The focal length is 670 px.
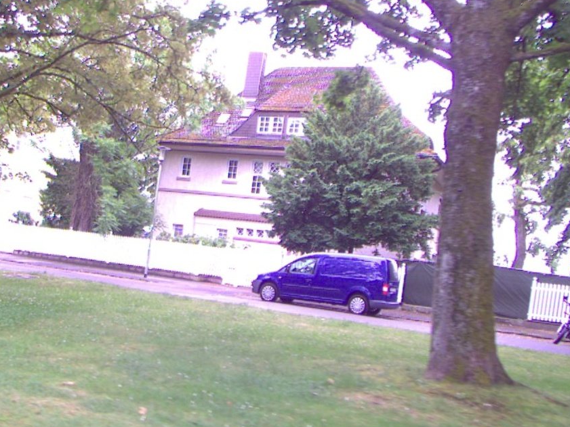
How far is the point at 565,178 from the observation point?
26331 mm

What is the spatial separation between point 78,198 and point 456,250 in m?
28.3

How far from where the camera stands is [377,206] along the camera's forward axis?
81.3 ft

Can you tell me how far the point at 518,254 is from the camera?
41867mm

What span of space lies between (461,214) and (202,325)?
5.53m

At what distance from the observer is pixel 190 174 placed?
37537 mm

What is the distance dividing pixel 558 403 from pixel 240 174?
98.3ft

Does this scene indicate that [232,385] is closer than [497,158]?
Yes

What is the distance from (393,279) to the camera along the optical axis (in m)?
20.7

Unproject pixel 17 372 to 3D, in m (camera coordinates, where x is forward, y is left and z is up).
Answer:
(6.66, 2.81, -1.60)

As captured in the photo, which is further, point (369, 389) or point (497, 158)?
point (497, 158)

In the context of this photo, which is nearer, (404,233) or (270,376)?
(270,376)

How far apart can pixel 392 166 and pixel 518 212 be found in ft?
63.9

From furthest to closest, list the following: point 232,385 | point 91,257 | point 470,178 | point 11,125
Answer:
point 91,257
point 11,125
point 470,178
point 232,385

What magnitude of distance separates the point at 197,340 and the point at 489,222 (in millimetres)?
4361

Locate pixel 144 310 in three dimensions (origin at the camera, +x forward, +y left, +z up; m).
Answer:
(12.94, 2.79, -1.84)

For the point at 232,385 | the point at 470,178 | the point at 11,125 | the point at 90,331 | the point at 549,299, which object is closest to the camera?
the point at 232,385

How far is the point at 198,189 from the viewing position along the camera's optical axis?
37289 mm

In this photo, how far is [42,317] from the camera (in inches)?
423

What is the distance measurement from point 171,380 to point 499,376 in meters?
3.60

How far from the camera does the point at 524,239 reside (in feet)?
138

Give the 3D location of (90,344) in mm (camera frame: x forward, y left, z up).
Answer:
(8811, 2652, -1722)

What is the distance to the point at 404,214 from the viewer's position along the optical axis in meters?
27.1
